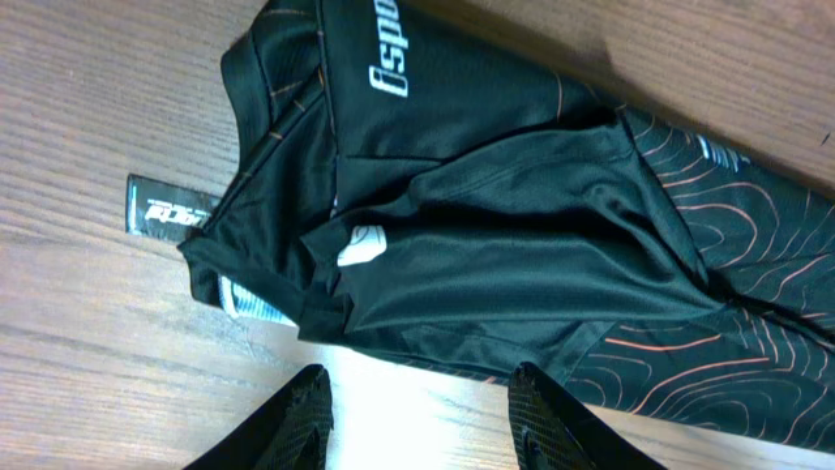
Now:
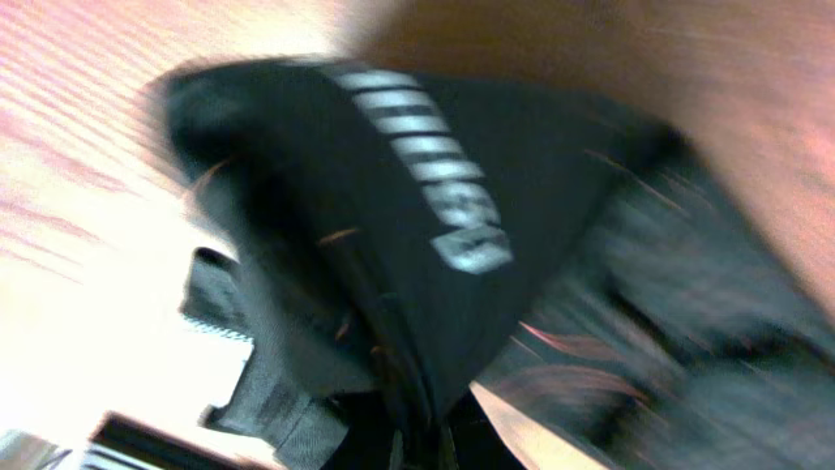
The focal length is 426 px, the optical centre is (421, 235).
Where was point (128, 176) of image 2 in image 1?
out of view
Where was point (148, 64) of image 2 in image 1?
out of view
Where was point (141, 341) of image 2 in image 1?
out of view
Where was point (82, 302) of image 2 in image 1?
out of view
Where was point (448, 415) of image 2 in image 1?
on the gripper
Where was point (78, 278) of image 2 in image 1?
out of view
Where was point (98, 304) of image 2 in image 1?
out of view
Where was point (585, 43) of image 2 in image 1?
out of view
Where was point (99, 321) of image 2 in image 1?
out of view
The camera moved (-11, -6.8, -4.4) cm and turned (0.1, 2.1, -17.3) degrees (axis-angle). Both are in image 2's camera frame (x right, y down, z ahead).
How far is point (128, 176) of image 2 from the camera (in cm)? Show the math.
Same point in image 1: out of view, so can't triangulate
Depth by eye ≈ 22.0 cm
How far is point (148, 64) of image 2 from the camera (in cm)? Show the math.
Same point in image 1: out of view, so can't triangulate
Depth by eye ≈ 19.4 cm
